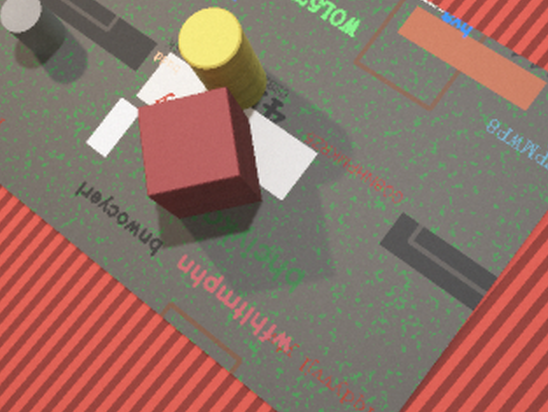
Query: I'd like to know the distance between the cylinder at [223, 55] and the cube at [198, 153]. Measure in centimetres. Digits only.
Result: 5.1
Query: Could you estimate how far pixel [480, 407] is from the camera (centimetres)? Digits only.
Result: 37.3
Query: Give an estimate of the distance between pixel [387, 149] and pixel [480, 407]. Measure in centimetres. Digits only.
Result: 14.5
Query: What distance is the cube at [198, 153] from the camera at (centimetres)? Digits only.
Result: 38.6
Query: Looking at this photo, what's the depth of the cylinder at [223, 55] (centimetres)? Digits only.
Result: 38.6
